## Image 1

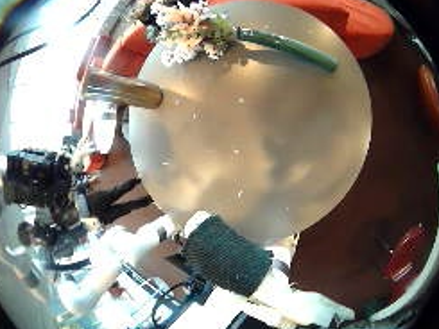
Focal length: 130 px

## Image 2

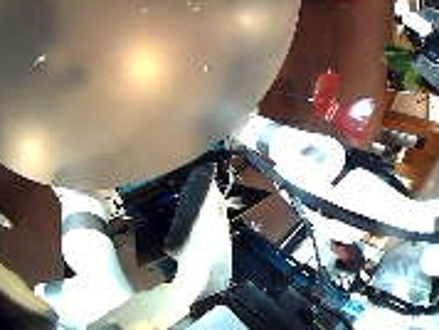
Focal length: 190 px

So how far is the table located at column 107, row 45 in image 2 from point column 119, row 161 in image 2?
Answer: A string stretched from the table located at column 107, row 45 in image 2 to point column 119, row 161 in image 2 would measure 0.202 m.
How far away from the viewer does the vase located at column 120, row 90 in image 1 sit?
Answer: Seen from the camera, the vase located at column 120, row 90 in image 1 lies at a depth of 0.325 m.
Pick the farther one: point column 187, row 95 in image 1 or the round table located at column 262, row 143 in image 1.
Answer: Out of point column 187, row 95 in image 1 and the round table located at column 262, row 143 in image 1, the one further from the camera is point column 187, row 95 in image 1.
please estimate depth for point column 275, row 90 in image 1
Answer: The estimated depth of point column 275, row 90 in image 1 from the camera is 0.302 m.
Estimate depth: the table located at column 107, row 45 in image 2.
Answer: The camera depth at the table located at column 107, row 45 in image 2 is 0.238 m.
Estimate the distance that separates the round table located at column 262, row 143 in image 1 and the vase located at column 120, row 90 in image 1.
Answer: The distance of the round table located at column 262, row 143 in image 1 from the vase located at column 120, row 90 in image 1 is about 0.445 m.
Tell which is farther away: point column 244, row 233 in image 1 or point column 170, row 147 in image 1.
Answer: Out of point column 244, row 233 in image 1 and point column 170, row 147 in image 1, the one further from the camera is point column 170, row 147 in image 1.
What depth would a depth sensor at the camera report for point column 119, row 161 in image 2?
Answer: The photo places point column 119, row 161 in image 2 at a depth of 0.350 m.
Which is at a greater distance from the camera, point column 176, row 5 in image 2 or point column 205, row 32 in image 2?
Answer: As for point column 176, row 5 in image 2 and point column 205, row 32 in image 2, the farther away is point column 205, row 32 in image 2.
